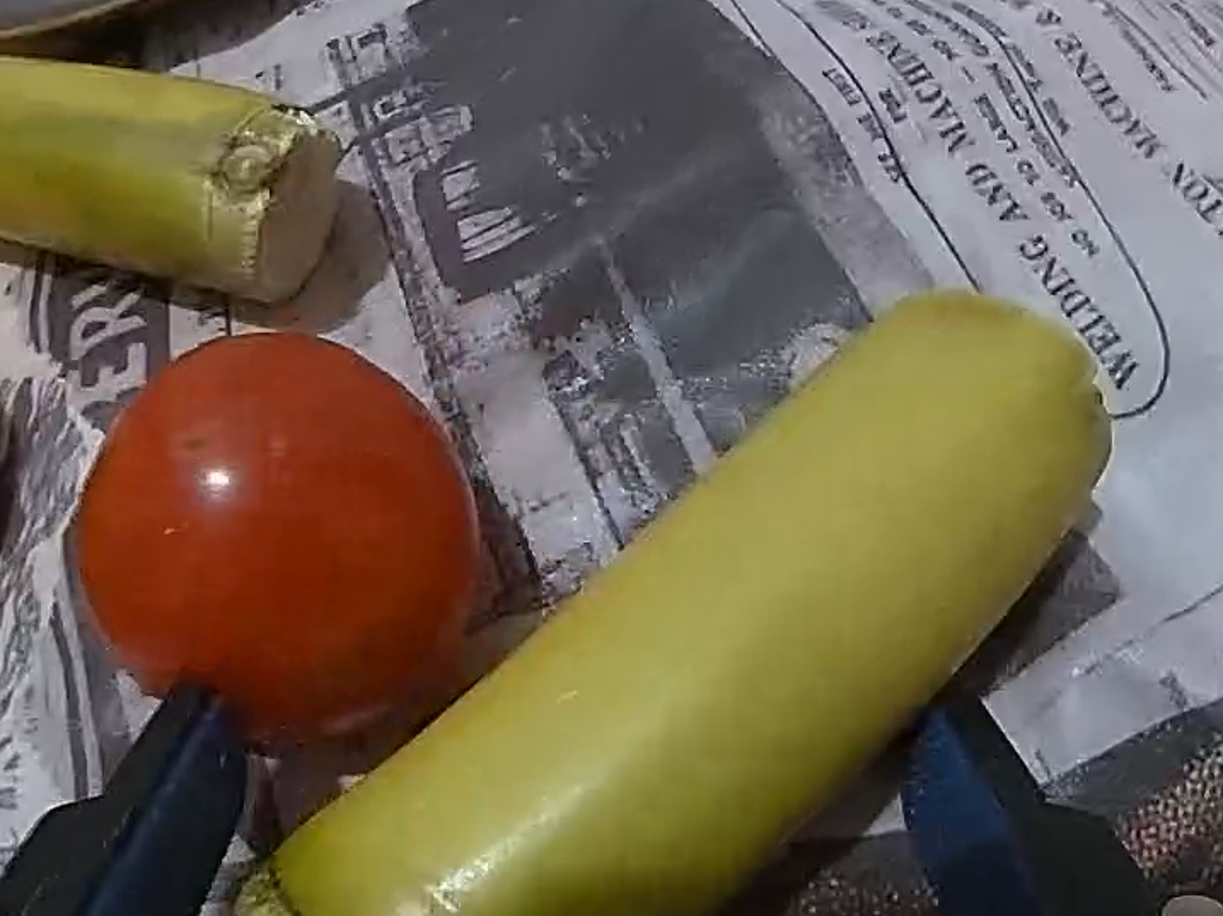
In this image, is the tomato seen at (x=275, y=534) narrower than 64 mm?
Yes.
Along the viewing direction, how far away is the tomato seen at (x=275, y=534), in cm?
Around 10.5 cm.
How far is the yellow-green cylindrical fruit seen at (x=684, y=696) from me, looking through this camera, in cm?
Close to 9.6 cm.
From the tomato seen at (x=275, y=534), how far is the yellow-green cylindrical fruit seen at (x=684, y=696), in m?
approx 0.044 m
